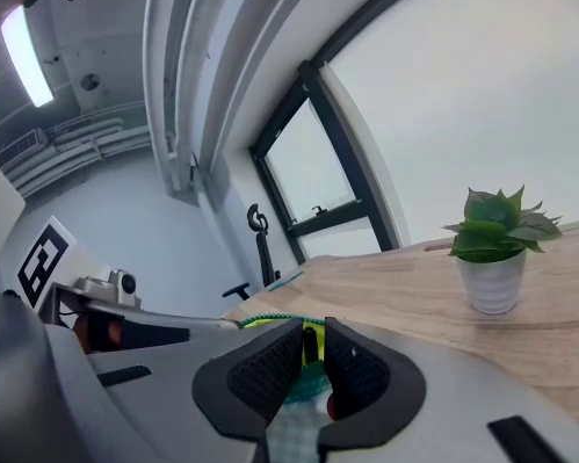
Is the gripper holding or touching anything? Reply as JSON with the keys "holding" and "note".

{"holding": "unclear", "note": "something teal and yellow-green is seen at the jaws, but contact can't be confirmed"}

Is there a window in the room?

Yes, there is.

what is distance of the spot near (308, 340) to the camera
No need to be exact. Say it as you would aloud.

Four inches.

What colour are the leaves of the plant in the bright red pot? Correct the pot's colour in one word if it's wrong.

White

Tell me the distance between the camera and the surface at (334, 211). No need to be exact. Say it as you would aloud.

Forty-three inches.

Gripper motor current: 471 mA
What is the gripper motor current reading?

471 mA

